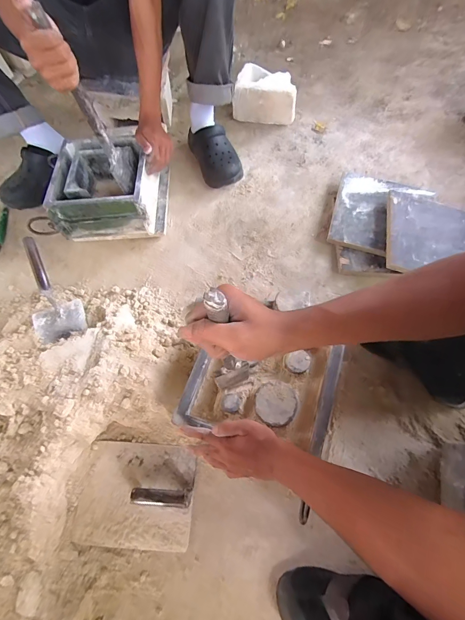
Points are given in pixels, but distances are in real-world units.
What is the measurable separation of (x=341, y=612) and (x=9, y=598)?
0.517 meters

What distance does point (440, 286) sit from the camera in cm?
29.8

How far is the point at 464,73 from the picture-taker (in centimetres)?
111.0

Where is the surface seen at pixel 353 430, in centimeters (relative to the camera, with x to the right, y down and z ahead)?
(24.4, 24.3, 62.0)

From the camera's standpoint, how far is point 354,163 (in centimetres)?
92.0

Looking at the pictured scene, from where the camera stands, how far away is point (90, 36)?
74.8cm

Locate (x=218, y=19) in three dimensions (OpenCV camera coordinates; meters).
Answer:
(-0.027, -0.573, 0.605)

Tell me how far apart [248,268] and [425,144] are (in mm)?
710

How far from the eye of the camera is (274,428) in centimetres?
50.9

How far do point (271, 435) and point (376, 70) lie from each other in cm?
133.5

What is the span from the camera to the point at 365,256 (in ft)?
2.474

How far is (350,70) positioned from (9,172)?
48.37 inches

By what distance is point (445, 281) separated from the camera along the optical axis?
29.8 centimetres

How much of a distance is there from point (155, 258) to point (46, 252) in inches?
11.63

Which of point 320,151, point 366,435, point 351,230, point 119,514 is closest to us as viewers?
point 119,514

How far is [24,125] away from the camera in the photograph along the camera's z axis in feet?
2.535

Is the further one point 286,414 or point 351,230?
point 351,230

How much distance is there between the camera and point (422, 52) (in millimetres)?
1202

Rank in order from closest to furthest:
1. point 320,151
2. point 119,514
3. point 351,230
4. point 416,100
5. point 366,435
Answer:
point 119,514 < point 366,435 < point 351,230 < point 320,151 < point 416,100

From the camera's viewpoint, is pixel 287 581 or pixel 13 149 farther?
pixel 13 149

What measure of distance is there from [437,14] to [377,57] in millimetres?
551

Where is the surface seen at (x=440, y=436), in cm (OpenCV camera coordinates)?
(39.7, 24.0, 58.4)
